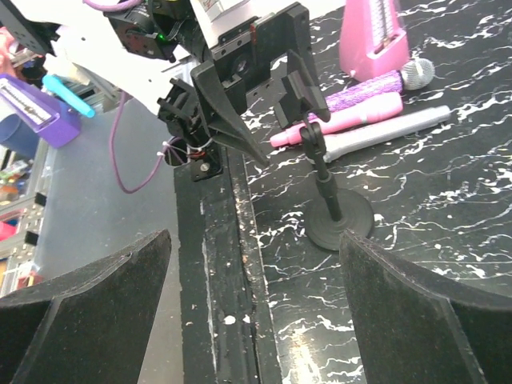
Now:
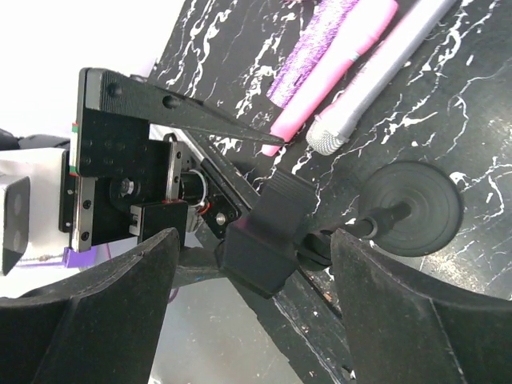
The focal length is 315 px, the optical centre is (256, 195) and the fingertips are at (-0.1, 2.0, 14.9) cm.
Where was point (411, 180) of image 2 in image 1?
[352, 203]
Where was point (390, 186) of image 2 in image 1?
[337, 200]
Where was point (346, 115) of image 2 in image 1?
[339, 145]
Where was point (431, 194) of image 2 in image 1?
[359, 217]
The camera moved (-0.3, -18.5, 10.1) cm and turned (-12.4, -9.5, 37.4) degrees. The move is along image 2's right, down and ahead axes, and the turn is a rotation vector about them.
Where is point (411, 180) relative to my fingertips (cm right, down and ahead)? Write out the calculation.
In image 1: (352, 203)
Lens distortion: small
Corrected for the turn = (352, 203) rotated by (12.4, 9.5, -37.4) degrees = (374, 52)
Shift in y = 52 - 180 = -128 px
Pixels from centre = 52 - 195 = -143 px
Depth = (focal length · move down - pixels from centre · move ahead) / shift = (315 · (-18.5) - (-143) · 10.1) / (-128) = (-5827.5 - (-1444.3)) / (-128) = -4383.2 / (-128) = 34.2 cm
Right of the camera ≈ 17.1 cm
Down from the camera ≈ -1.6 cm
From the fingertips = (right, down, depth) - fingertips = (17.1, -1.6, 34.2) - (-0.1, 2.0, 14.9) = (17.2, -3.6, 19.3) cm
Between the fingers? no
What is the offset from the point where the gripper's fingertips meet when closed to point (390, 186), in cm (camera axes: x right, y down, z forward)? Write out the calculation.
In image 1: (337, 200)
Lens distortion: small
Corrected for the turn = (337, 200) rotated by (12.4, 9.5, -37.4) degrees = (358, 61)
Shift in y = 61 - 186 = -125 px
Pixels from centre = 61 - 195 = -134 px
Depth = (focal length · move down - pixels from centre · move ahead) / shift = (315 · (-18.5) - (-134) · 10.1) / (-125) = (-5827.5 - (-1353.4)) / (-125) = -4474.1 / (-125) = 35.8 cm
Right of the camera = (x - centre x) · depth / focal length = (390 - 256) · 35.8 / 315 = 15.2 cm
Down from the camera = (y - centre y) · depth / focal length = (186 - 195) · 35.8 / 315 = -1.0 cm
From the fingertips = (right, down, depth) - fingertips = (15.2, -1.0, 35.8) - (-0.1, 2.0, 14.9) = (15.3, -3.0, 20.9) cm
Between the fingers? no
